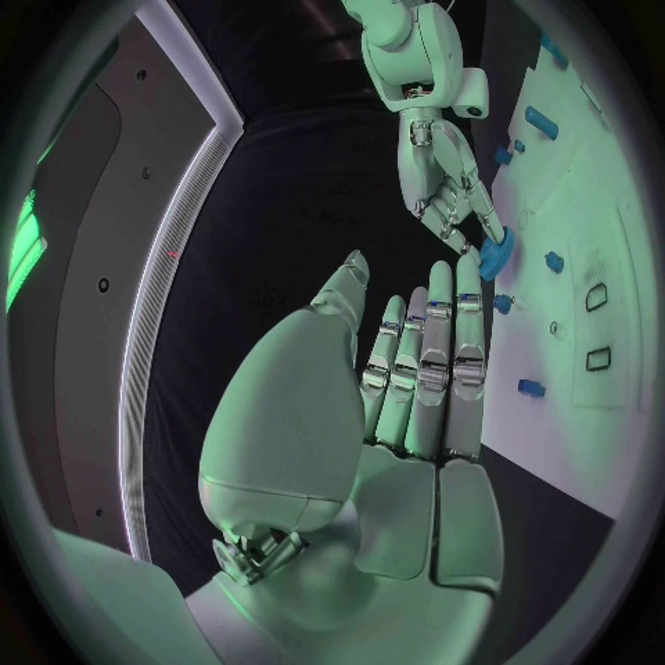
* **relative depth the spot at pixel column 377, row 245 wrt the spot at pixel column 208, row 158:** -15 inches
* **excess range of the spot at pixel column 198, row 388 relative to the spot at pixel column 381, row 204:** 6 inches
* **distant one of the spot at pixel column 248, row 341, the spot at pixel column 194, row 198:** The spot at pixel column 194, row 198
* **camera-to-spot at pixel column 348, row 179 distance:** 29 inches
